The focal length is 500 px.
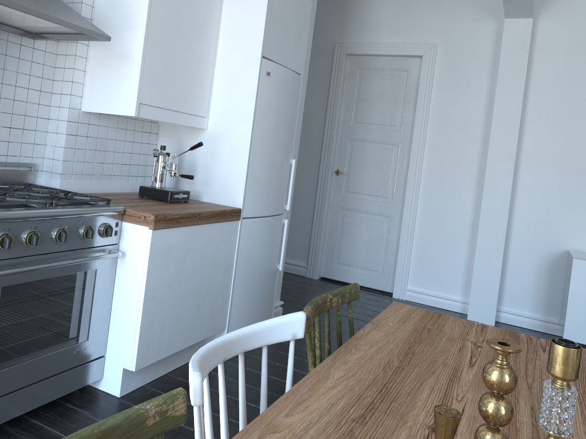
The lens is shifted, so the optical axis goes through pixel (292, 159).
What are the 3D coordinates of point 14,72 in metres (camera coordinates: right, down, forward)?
(-1.40, -0.44, 2.53)

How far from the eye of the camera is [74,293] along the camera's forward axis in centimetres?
220

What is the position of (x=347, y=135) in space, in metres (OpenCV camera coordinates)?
(0.56, -0.25, 5.22)

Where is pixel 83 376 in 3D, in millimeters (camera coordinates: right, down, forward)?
(-955, 992, 2301)

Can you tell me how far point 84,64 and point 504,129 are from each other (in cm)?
337

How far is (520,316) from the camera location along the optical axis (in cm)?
439

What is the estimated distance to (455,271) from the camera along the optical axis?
4.65 m

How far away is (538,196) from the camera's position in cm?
439

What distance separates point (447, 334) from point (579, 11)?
12.5ft

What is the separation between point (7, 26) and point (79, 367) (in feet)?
5.42

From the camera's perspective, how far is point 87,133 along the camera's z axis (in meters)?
2.81

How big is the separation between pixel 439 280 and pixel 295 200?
65.2 inches

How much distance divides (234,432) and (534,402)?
1432 millimetres

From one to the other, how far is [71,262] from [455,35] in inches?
156

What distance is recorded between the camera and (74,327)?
7.30 ft

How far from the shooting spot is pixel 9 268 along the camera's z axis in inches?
75.0

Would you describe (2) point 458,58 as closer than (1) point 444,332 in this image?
No

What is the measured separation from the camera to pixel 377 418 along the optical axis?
103 centimetres

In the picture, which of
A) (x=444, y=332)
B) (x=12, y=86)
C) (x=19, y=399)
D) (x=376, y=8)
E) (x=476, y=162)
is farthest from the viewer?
(x=376, y=8)

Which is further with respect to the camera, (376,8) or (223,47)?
(376,8)

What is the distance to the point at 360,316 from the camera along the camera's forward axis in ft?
13.5

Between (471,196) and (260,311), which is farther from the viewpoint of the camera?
(471,196)

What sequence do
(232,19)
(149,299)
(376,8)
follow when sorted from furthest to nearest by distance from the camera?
(376,8), (232,19), (149,299)
